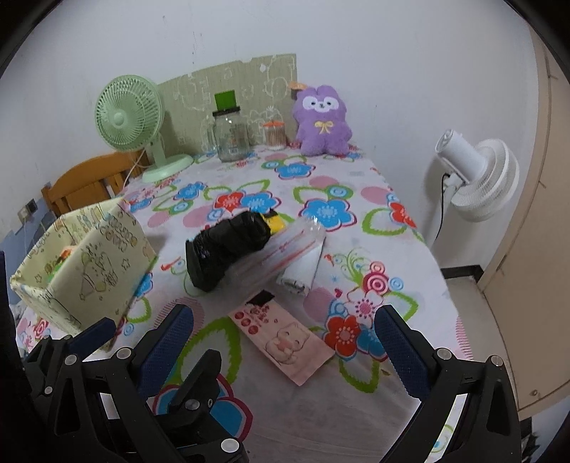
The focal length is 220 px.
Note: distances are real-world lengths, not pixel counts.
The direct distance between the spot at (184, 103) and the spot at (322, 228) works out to sixty-two centimetres.
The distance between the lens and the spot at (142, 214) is thirty-seven centimetres.
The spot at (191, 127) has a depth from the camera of fifty-nine centimetres.
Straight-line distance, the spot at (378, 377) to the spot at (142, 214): forty-six centimetres.
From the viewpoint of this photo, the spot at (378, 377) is thirteen centimetres away.
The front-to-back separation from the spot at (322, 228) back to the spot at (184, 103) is twenty-eight centimetres.
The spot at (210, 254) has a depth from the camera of twenty centimetres.
